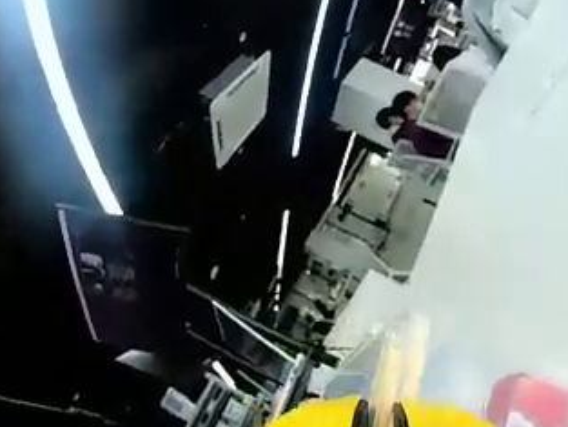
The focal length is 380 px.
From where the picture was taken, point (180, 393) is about 438 centimetres away.
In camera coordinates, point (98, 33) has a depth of 202 centimetres.
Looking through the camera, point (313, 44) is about 443 centimetres away.
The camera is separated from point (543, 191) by 30 centimetres.
